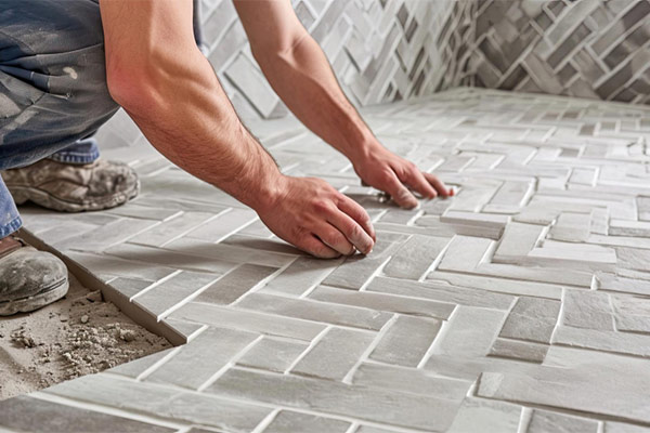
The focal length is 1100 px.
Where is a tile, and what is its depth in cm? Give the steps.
Pixel: (161, 401)
Endpoints: (47, 390), (263, 418)
Size in the image = √((263 - 47)² + (418 - 390)²) = 218 px
Real size ≈ 26.0 cm
Distance from the camera = focal length · real size / size in the image = 1100 · 26.0 / 218 = 131.2 cm
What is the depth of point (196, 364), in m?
1.394
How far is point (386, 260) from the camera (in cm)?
173.2
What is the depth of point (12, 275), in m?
1.605
